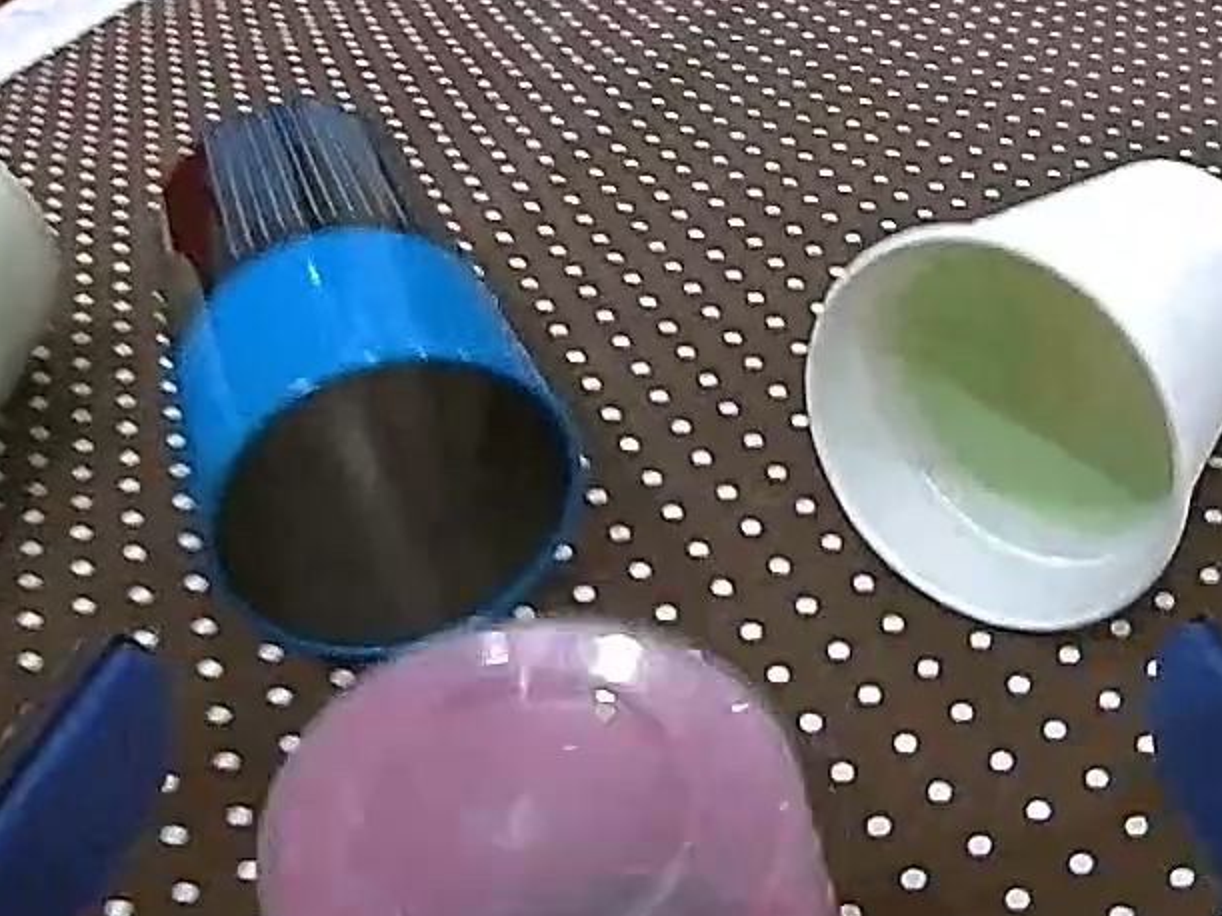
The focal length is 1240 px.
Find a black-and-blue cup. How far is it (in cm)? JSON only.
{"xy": [379, 453], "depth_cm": 20.3}
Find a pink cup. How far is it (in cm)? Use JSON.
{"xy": [547, 887], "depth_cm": 10.1}
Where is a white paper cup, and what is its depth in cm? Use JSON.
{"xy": [1025, 381], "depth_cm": 22.8}
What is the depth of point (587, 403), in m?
0.28
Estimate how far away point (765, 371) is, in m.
0.28
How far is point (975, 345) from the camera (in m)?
0.22
